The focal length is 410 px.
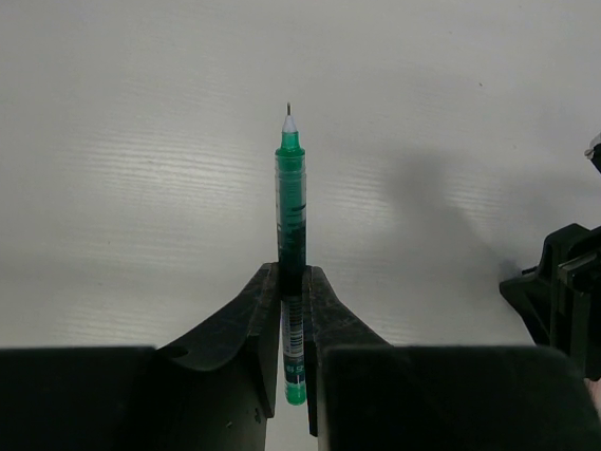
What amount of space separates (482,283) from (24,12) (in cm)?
38.2

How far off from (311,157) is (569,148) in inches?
8.61

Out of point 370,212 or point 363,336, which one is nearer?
point 363,336

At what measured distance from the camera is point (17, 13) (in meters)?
0.28

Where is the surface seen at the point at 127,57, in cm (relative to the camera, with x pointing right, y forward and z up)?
(-12.0, 28.7, 11.6)

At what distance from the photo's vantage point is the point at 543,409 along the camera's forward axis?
0.101 ft

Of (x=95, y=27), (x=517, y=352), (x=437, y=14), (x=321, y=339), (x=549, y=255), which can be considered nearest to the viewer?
(x=517, y=352)

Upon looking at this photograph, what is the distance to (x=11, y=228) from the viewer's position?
0.911 ft

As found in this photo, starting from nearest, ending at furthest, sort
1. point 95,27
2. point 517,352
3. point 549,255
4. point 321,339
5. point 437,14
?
point 517,352 → point 321,339 → point 549,255 → point 95,27 → point 437,14

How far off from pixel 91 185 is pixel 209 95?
4.04 inches

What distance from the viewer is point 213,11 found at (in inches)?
11.62

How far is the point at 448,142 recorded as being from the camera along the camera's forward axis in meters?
0.32

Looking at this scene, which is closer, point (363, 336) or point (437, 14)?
point (363, 336)

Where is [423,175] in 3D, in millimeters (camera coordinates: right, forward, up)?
(95, 319, 38)

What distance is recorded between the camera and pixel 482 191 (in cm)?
32.5

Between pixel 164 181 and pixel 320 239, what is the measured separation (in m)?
0.12

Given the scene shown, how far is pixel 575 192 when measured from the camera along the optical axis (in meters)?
0.34

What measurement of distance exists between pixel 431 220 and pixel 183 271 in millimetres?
190

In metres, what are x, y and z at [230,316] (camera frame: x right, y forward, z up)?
(-0.016, 0.096, -0.021)

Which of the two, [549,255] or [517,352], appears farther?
[549,255]

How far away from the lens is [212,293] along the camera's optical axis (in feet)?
0.97

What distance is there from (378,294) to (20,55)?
0.30m

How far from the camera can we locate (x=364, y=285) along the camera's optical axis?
1.024 ft
